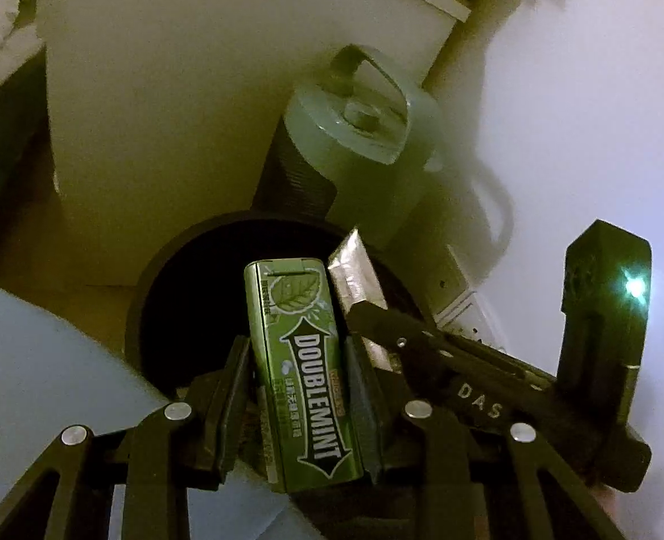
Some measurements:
How far does point (494, 318) sit from point (410, 69)?
A. 38.3 centimetres
B. 20.0 centimetres
=> A.
Not the pixel distance, the real one: how far is point (111, 316) from point (376, 387)?
A. 75.3 centimetres
B. 46.0 centimetres
=> A.
Would you say point (494, 318) is behind point (256, 283), depth-wise, from the camera's view?
A. Yes
B. No
=> A.
